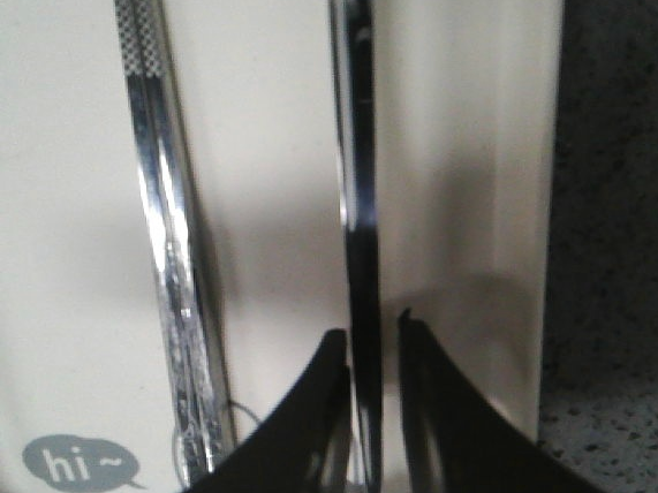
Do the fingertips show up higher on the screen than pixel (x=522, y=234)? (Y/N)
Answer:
N
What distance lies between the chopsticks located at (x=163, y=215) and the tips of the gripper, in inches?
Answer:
about 2.3 inches
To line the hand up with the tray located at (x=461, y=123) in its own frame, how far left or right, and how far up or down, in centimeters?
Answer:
1.6 centimeters right, then 4.8 centimeters up
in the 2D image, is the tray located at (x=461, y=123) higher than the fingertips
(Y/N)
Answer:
Y
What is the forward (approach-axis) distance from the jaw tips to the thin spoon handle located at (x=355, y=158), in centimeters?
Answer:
about 1.4 centimeters
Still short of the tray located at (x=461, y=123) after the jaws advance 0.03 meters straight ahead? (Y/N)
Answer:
N
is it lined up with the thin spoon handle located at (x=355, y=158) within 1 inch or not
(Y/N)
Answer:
N
